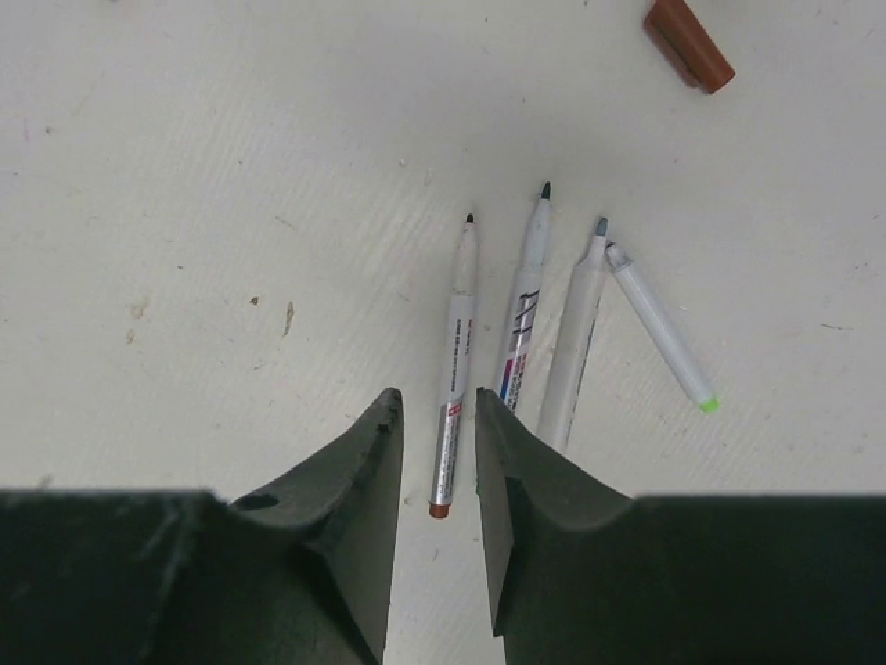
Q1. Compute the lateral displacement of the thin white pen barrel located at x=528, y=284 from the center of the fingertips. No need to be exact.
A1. 3 cm to the right

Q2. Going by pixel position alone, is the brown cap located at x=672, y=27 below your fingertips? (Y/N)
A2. N

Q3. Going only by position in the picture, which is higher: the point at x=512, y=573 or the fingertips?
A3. the fingertips

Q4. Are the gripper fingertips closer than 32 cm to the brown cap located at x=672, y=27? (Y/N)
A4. Y

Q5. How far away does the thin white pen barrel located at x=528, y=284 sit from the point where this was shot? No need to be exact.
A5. 22 cm

